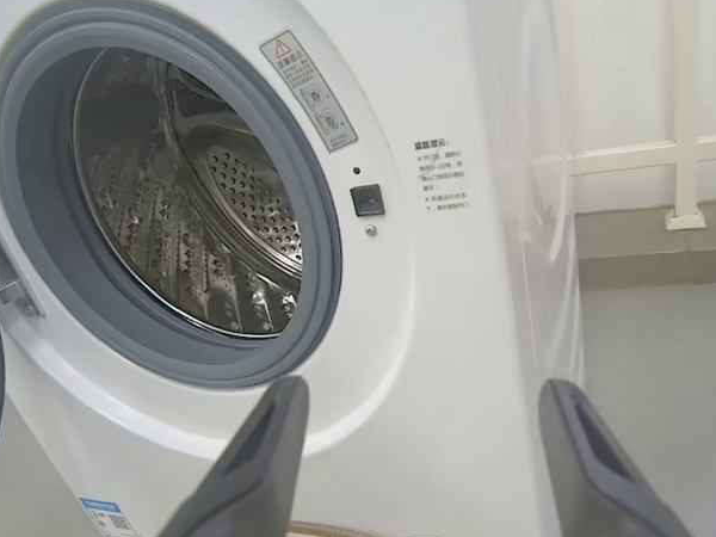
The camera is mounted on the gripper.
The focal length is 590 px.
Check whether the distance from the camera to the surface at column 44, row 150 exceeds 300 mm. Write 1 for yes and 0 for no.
1
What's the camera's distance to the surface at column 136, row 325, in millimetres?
Roughly 614 mm from the viewpoint.
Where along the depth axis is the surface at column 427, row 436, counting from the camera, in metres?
Somewhere near 0.477 m.
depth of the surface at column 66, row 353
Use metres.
The camera is 0.637 m from the surface at column 66, row 353.
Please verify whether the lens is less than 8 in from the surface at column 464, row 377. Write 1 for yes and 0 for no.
0
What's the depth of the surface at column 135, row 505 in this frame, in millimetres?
I'd estimate 699 mm.
